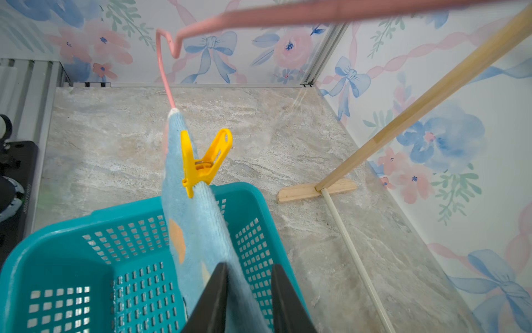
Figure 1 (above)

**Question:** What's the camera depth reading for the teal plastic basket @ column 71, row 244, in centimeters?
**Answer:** About 20.3 cm.

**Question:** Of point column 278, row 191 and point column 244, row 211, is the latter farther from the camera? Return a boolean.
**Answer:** False

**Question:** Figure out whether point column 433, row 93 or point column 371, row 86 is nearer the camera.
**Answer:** Point column 433, row 93.

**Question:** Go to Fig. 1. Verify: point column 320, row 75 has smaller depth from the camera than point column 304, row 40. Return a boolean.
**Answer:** False

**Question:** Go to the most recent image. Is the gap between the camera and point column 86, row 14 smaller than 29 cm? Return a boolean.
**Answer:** False

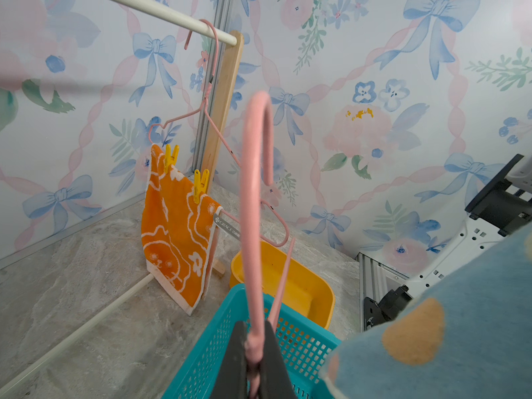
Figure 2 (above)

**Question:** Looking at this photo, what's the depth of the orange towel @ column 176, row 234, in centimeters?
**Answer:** About 42.7 cm.

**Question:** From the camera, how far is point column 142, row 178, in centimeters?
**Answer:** About 69.0 cm.

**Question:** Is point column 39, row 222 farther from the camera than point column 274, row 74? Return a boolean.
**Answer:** False

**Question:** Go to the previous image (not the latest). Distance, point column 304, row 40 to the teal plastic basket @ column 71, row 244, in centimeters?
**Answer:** About 69.5 cm.

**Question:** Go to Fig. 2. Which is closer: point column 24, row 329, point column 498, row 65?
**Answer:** Point column 24, row 329.

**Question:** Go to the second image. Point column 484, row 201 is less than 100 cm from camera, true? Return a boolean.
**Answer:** True

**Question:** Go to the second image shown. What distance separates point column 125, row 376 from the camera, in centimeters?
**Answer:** About 33.4 cm.

